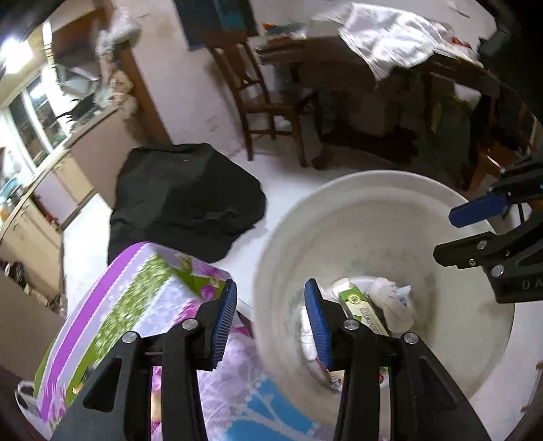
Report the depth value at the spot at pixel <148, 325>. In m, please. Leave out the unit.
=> 0.203
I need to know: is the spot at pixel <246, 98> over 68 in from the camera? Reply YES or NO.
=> NO
